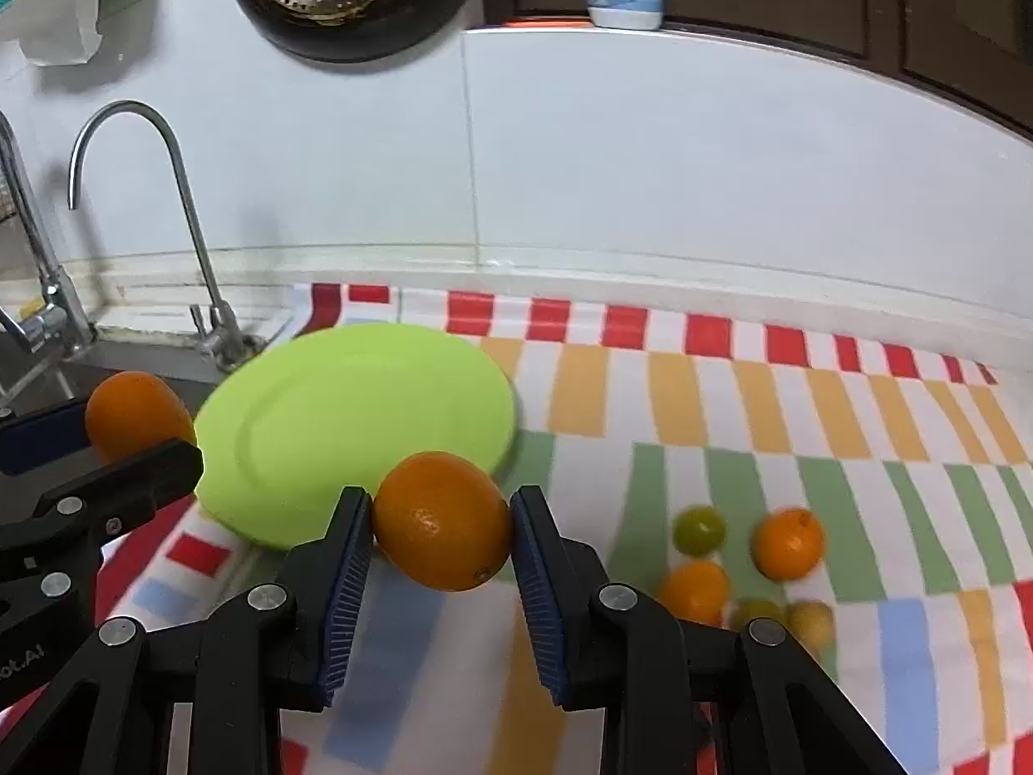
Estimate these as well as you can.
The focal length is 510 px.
Question: Check whether the width of the large orange at (440, 513) is under 2 centimetres. Write 1 for yes and 0 for no.
Answer: 0

Question: Looking at this photo, is the smaller orange at (790, 536) or the large orange at (440, 513) farther from where the picture was taken? Use a full sentence.
Answer: Between the smaller orange at (790, 536) and the large orange at (440, 513), the one lying at greater depth is the smaller orange.

